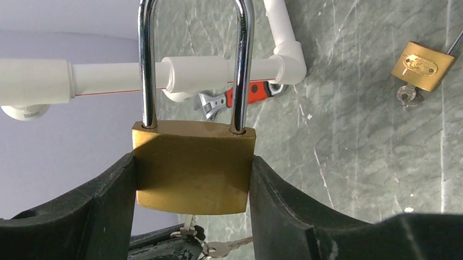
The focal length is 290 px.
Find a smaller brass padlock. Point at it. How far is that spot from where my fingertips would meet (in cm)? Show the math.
Where the fingertips would meet: at (194, 161), depth: about 14.9 cm
Smaller brass padlock: at (423, 65), depth: about 23.8 cm
Ahead = object depth - fingertip depth = 23.8 - 14.9 = 8.9 cm
Right of the fingertips: about 18.5 cm
Down from the fingertips: about -6.8 cm
Total distance = sqrt(ahead^2 + right^2 + down^2) = sqrt(8.9^2 + 18.5^2 + (-6.8)^2) = 21.6 cm
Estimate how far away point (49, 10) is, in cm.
71.8
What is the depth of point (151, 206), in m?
0.147
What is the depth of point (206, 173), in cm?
13.7
